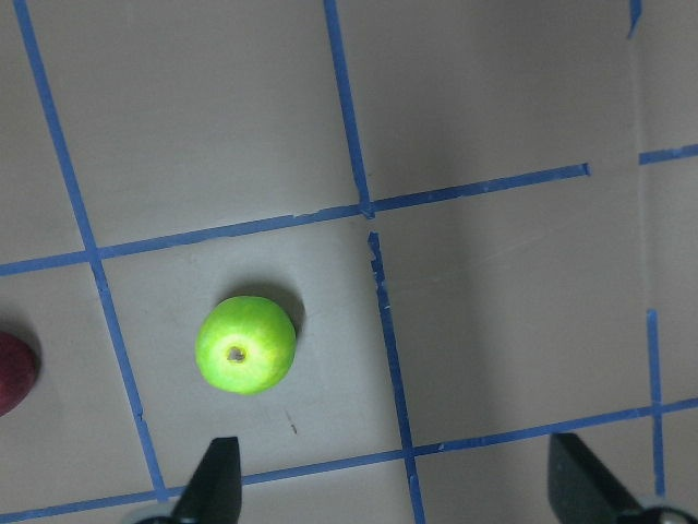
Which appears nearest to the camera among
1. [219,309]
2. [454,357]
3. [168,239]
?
[219,309]

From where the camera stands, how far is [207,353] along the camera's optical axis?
38.8 centimetres

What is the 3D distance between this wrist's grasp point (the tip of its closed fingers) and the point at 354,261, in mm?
288

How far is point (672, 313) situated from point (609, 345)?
0.06 meters

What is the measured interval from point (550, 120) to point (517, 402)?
25.5 cm

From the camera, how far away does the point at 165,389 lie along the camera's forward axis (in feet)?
1.52

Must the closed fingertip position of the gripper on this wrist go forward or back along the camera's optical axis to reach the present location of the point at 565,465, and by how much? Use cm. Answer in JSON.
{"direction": "back", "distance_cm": 2.7}

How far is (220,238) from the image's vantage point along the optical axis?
43.4 centimetres

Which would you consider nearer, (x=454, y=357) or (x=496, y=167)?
(x=496, y=167)

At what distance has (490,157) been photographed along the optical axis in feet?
1.40

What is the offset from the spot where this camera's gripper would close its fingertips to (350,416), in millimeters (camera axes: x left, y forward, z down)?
(14, 313, 85)

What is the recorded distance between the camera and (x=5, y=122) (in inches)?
16.07

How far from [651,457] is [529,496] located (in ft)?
0.41

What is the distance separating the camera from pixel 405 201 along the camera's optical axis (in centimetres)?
43.2

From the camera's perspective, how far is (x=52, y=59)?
39.9 centimetres

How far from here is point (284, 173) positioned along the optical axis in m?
0.42

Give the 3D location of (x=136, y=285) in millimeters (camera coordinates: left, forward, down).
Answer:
(187, 441, 19)

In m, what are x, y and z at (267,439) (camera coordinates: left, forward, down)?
(0.079, 0.476, 0.165)

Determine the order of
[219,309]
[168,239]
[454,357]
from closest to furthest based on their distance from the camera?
1. [219,309]
2. [168,239]
3. [454,357]

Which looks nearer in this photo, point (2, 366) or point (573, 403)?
point (2, 366)

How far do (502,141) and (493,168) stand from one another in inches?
0.91

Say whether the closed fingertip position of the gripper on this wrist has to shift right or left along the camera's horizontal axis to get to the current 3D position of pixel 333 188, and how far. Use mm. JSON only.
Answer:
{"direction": "left", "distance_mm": 28}

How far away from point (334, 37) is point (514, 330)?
29.5cm

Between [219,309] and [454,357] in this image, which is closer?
[219,309]

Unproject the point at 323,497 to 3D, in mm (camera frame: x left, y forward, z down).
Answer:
(28, 491, 226)

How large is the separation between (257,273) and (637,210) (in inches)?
13.18

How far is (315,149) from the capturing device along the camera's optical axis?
42.0 centimetres
